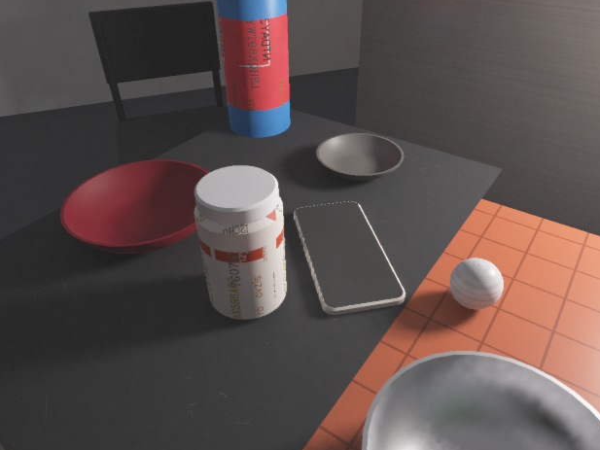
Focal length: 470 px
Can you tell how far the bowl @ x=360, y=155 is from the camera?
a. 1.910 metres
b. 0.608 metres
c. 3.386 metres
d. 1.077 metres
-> b
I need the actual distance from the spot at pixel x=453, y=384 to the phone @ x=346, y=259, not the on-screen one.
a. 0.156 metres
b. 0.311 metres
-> a
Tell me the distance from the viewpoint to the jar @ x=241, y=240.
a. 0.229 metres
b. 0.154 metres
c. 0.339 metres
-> c
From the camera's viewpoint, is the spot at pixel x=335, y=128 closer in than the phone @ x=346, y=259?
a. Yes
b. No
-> b
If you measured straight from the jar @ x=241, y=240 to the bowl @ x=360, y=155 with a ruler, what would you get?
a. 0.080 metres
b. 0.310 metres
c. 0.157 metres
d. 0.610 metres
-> b
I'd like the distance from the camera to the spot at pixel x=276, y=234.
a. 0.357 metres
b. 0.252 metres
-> a
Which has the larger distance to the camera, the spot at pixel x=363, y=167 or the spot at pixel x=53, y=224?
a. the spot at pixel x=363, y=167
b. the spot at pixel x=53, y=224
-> a
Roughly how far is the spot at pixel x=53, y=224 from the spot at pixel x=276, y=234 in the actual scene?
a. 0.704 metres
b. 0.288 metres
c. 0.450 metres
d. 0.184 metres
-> b
